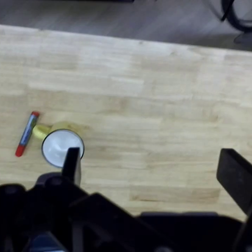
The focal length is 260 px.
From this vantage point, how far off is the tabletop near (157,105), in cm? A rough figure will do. 67 cm
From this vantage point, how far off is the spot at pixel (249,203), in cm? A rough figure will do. 13 cm
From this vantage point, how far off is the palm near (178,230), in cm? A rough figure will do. 9 cm
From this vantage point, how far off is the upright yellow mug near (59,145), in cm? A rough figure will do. 57 cm
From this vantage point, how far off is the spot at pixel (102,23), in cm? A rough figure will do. 134 cm
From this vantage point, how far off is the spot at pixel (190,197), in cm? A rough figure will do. 78 cm
